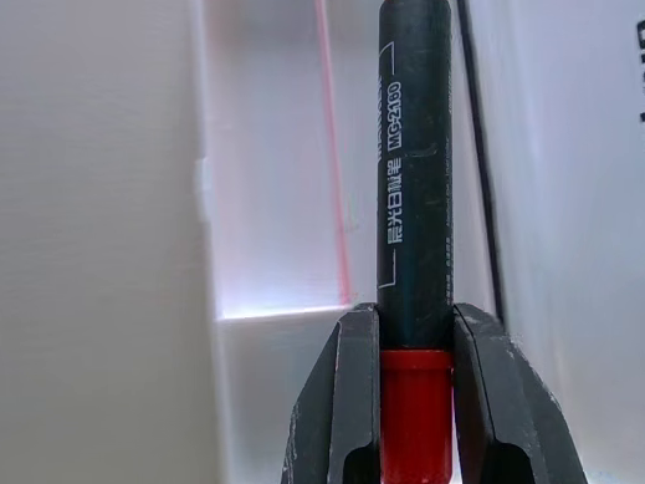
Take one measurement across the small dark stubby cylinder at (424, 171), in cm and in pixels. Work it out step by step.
Physical size ≈ 1.7 cm
Opposite edges: (378, 171), (451, 171)
Apparent size = 451 - 378 = 73 px
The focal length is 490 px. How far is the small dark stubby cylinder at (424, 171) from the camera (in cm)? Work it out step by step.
Depth = focal length × physical size / apparent size = 490 × 1.7 / 73 = 11.4 cm
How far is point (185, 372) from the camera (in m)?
0.15
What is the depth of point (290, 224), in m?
0.15
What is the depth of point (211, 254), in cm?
15.0
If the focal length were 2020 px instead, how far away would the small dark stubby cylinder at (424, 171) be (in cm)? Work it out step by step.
Depth = focal length × physical size / apparent size = 2020 × 1.7 / 73 = 47.0 cm
